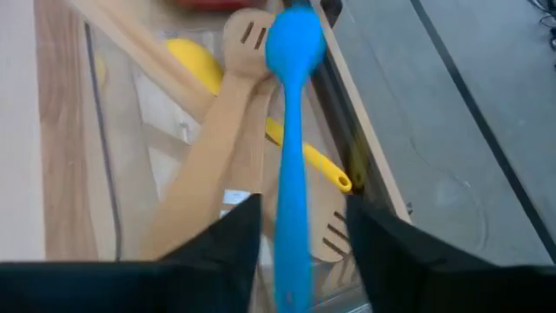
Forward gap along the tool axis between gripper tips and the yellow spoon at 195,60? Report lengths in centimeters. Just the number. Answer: 16.7
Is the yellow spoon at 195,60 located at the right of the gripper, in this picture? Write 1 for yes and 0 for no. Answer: 0
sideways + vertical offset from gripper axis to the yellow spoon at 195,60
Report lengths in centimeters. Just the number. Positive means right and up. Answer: [-8.4, 4.9]
